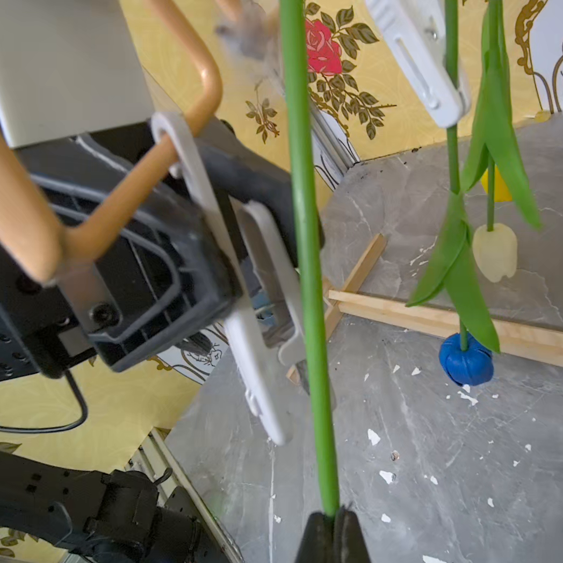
Question: Before approaching the stem at (330, 493), how far must I move horizontally and vertically to be lined up?
Answer: 0.001 m to the right, 0.009 m up

